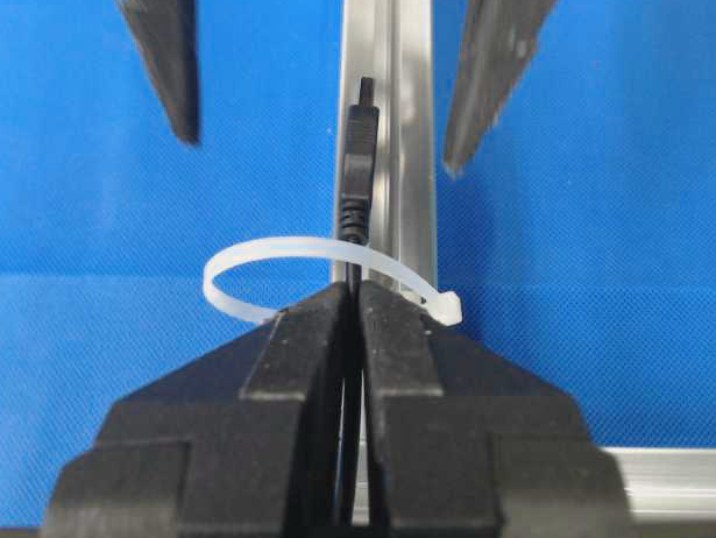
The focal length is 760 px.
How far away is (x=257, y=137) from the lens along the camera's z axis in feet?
0.876

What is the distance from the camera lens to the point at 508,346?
22.9cm

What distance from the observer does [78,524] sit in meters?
0.065

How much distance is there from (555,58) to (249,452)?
24.4cm

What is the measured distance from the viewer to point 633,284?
0.238 m

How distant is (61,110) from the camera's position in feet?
0.905

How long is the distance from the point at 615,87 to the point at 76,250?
0.196m

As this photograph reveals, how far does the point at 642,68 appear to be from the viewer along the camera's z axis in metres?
0.277

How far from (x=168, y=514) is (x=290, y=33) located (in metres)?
0.249

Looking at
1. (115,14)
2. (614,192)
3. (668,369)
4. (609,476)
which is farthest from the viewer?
(115,14)

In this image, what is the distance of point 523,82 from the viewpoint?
27.6cm

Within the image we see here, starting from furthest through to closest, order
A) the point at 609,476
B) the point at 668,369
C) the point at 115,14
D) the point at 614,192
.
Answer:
the point at 115,14, the point at 614,192, the point at 668,369, the point at 609,476

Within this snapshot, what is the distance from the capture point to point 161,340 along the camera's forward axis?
9.18 inches

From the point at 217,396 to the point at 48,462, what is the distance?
15.8 cm

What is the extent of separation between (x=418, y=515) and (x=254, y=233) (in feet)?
0.626

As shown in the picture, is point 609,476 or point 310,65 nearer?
point 609,476

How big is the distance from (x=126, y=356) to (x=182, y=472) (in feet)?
0.559

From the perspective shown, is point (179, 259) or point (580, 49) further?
point (580, 49)

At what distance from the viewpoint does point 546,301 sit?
0.236 meters

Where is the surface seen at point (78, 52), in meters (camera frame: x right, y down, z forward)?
(-0.106, -0.082, 0.288)

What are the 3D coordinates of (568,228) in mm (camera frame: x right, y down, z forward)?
(69, -13, 248)

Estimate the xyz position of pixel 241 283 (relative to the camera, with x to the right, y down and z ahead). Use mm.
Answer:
(-37, 5, 241)

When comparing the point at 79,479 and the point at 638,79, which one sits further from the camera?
the point at 638,79
